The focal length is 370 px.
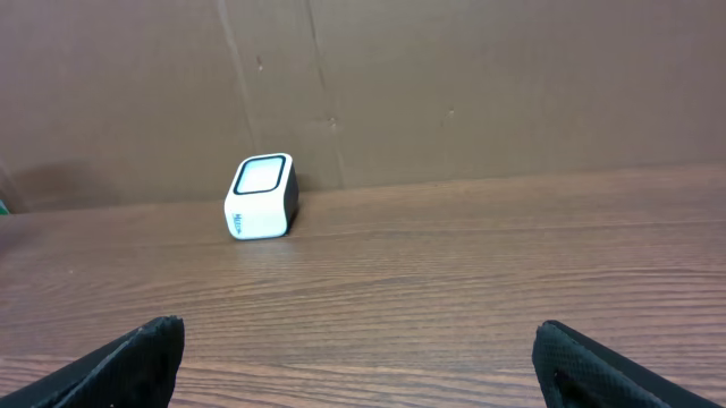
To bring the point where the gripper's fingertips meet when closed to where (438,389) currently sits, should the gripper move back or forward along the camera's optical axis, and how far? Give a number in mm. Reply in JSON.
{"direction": "forward", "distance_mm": 181}

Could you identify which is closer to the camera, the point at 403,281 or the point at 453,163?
the point at 403,281

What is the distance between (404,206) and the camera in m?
0.547

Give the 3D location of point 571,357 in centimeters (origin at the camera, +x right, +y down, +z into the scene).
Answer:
(4.5, 3.3, 7.9)

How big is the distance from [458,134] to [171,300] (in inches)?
17.93

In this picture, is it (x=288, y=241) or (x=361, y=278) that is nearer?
(x=361, y=278)

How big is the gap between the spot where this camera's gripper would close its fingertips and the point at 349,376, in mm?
231

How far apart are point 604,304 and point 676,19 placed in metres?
0.380

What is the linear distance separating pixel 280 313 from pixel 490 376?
0.210m

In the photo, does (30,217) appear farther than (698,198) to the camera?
Yes

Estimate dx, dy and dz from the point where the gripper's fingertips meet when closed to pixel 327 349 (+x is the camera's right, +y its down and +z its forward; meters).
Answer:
(-0.029, 0.097, 0.234)

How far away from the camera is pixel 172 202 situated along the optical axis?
73.9 centimetres

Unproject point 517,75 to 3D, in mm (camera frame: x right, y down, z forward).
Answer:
(220, -178, 512)

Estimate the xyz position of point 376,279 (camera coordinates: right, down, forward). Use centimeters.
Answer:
(1.8, 8.5, 40.6)

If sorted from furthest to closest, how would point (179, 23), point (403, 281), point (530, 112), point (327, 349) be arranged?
point (179, 23)
point (530, 112)
point (403, 281)
point (327, 349)

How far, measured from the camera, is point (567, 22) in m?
0.471

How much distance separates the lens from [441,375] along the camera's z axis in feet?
0.935

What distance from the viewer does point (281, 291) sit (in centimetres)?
41.5

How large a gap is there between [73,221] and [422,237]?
706mm

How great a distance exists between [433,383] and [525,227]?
0.246 meters

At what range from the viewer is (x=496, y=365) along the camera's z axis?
285 mm

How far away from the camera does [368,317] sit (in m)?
0.356

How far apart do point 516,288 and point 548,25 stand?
35.0cm

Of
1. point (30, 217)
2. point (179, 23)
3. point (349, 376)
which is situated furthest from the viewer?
point (30, 217)

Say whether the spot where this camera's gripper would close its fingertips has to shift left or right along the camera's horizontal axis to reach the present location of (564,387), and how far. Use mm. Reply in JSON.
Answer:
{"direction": "right", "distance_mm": 46}

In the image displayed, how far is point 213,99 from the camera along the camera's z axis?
62.1 centimetres

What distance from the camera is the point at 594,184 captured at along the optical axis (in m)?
0.511
